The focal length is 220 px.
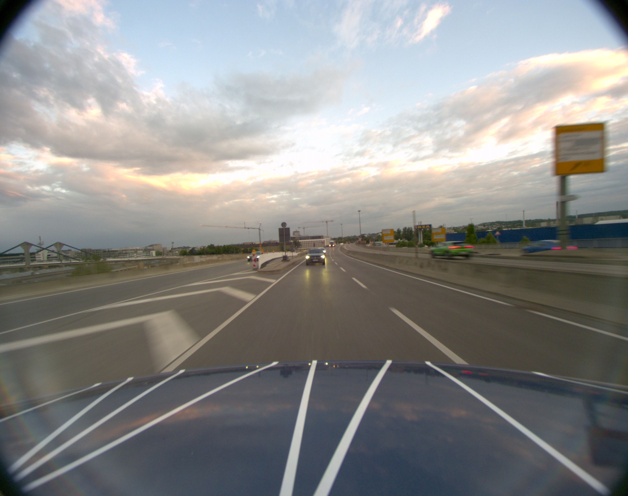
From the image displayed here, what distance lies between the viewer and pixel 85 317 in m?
6.11

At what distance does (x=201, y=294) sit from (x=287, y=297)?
3713 millimetres

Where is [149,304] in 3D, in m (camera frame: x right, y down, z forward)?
(-5.62, 1.82, 7.49)

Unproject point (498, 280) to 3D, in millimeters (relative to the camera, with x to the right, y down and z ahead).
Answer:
(5900, 961, 7120)

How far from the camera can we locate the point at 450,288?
335 inches

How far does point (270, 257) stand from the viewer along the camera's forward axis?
32194 mm

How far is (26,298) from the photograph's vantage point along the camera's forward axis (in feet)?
28.7

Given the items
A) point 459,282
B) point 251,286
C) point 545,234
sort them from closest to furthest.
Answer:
point 459,282 → point 251,286 → point 545,234

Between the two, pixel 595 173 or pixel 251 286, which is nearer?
pixel 251 286

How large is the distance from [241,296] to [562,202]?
19368 millimetres

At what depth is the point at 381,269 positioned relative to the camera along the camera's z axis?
17435 mm

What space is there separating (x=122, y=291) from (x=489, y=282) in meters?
15.1

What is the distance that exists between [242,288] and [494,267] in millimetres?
15220

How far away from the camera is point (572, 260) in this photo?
12840 millimetres

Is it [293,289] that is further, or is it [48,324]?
[293,289]

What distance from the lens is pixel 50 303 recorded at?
8223 mm

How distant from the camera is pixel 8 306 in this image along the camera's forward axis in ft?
25.9

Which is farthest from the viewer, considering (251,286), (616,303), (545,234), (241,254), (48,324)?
(545,234)

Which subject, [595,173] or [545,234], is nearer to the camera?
[595,173]

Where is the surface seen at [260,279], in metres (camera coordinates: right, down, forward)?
(-3.22, 1.67, 12.90)

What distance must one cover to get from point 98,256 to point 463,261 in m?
79.5

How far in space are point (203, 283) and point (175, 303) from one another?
4.59 m

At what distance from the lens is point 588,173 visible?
13.3 m
